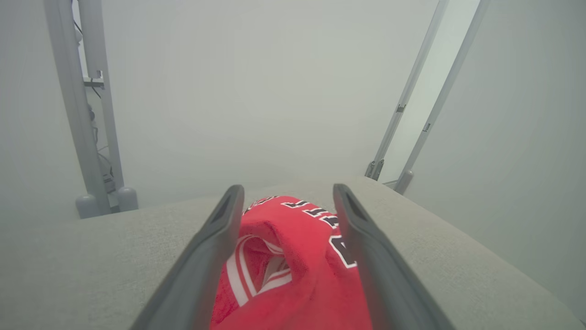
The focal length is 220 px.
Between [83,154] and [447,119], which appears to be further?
[447,119]

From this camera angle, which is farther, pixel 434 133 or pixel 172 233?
pixel 434 133

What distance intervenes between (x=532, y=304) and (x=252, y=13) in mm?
727

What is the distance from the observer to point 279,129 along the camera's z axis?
68.2 cm

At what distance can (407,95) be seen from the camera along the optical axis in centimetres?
91.6

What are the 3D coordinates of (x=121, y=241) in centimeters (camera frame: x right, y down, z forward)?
(-19.2, 7.4, 24.2)

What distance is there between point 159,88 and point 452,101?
943mm

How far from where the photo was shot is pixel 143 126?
1.595ft

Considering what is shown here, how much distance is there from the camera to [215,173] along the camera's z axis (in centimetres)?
64.1

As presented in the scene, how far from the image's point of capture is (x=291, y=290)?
128mm

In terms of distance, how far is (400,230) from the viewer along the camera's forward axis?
1.250ft

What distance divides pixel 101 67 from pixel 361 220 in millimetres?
542

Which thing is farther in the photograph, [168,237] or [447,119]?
[447,119]

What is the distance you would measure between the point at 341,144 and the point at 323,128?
0.130 metres

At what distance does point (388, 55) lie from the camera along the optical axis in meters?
0.770

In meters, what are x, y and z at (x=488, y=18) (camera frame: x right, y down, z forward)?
(0.642, -0.519, 0.708)

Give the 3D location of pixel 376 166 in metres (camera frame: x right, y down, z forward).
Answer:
(0.387, -0.039, 1.064)

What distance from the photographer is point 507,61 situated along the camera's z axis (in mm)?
673

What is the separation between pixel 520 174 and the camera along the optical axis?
656 mm

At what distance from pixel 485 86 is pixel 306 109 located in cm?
60.9

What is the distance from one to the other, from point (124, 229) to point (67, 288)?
83 mm

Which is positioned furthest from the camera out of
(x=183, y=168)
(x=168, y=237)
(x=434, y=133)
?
(x=434, y=133)

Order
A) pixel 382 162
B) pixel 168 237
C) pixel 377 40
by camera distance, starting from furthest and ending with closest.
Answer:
pixel 382 162, pixel 377 40, pixel 168 237
